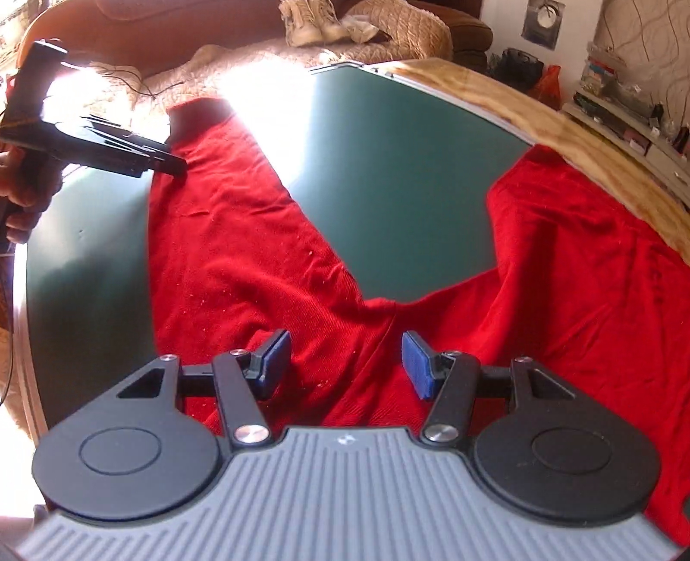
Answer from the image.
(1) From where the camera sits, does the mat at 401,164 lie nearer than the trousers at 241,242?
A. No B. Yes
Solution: A.
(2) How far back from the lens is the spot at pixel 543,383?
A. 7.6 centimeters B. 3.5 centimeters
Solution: A.
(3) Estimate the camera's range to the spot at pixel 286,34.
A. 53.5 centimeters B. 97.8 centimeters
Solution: B.
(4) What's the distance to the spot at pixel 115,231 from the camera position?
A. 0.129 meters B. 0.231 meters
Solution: B.
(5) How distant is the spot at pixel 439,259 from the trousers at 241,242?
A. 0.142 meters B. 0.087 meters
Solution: A.
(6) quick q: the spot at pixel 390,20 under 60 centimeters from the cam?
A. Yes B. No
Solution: B.
